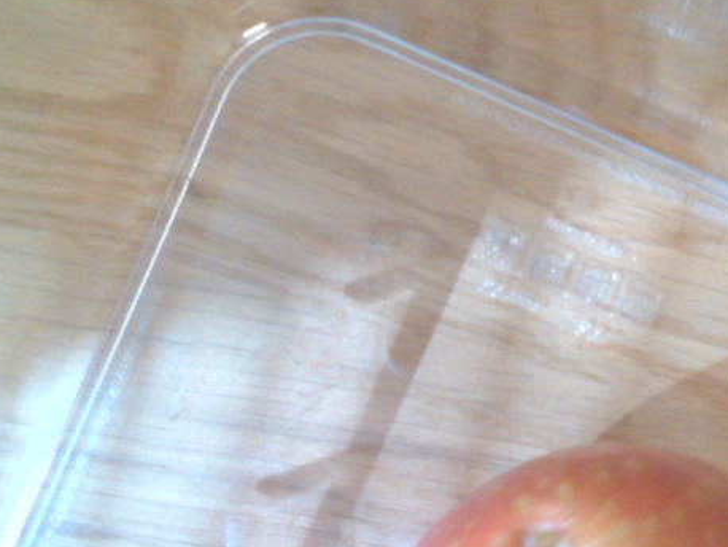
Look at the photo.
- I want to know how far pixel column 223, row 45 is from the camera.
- 0.240 meters
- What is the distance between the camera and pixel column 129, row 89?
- 0.240 meters
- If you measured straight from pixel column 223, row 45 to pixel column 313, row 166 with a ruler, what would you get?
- 0.036 meters
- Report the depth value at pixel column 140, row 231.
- 0.242 meters
